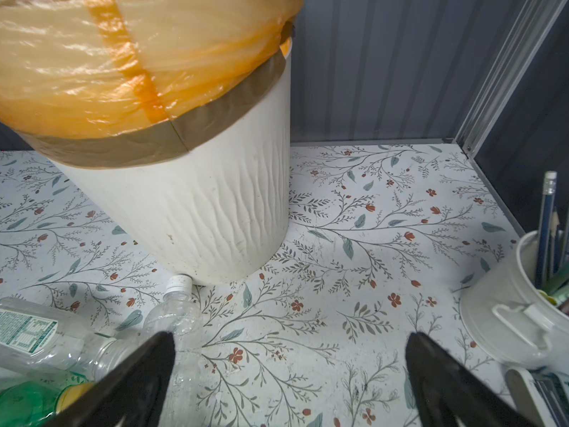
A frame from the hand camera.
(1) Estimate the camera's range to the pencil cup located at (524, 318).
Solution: The camera depth at the pencil cup located at (524, 318) is 8.2 inches.
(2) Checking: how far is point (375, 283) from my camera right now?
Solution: The z-distance from the camera to point (375, 283) is 12.9 inches.
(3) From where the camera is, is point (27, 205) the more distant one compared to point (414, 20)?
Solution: Yes
